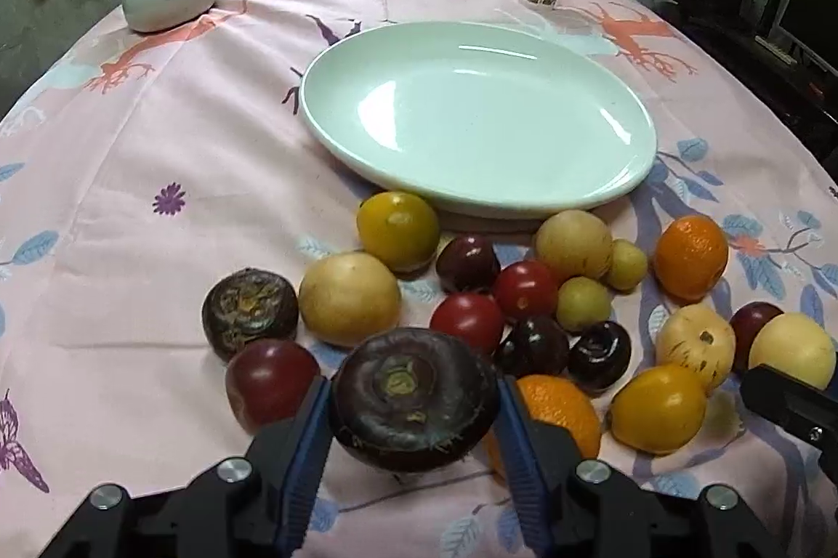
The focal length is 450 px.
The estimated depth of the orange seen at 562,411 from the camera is 14 centimeters.
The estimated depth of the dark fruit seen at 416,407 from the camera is 11 centimeters.
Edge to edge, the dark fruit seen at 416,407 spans 4 centimeters.
